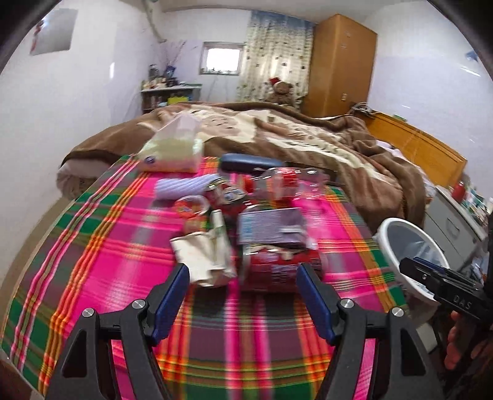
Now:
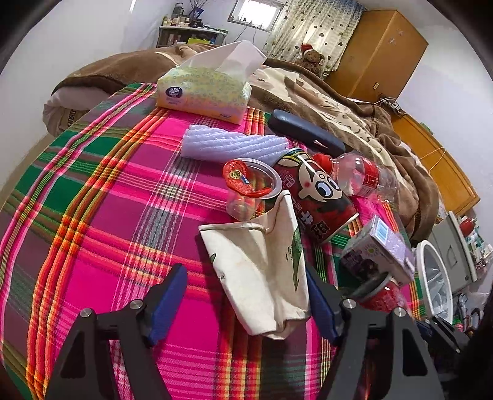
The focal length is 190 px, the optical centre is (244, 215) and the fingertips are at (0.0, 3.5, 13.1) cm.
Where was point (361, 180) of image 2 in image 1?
[277, 184]
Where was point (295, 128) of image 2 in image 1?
[238, 164]
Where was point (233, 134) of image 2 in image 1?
[185, 180]
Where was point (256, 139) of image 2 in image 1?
[197, 180]
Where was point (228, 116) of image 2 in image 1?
[187, 168]
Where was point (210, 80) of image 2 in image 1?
[171, 147]
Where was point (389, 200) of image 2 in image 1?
[328, 193]
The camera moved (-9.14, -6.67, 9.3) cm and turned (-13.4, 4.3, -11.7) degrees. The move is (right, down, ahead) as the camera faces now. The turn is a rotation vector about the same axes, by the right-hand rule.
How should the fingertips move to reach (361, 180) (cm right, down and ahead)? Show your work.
Match in image 1: (277, 184)
Lens distortion: too large to triangulate
Depth ~ 19.9 cm
Right of the camera ~ 14.5 cm
Down from the camera ~ -4.4 cm
Offset = (right, down, depth) - fingertips = (14.5, -4.4, 19.9) - (0.0, 3.5, 13.1) = (14.5, -7.9, 6.8) cm
If I closed now, would that point be between the fingertips? no
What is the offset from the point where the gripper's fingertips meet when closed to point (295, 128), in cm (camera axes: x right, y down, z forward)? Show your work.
Match in image 1: (238, 164)
Lens distortion: too large to triangulate
Depth ~ 27.3 cm
Right of the camera ~ 8.1 cm
Down from the camera ~ -14.0 cm
Offset = (right, down, depth) - fingertips = (8.1, -14.0, 27.3) - (0.0, 3.5, 13.1) = (8.1, -17.5, 14.2) cm
If I closed now, would that point be between the fingertips? no
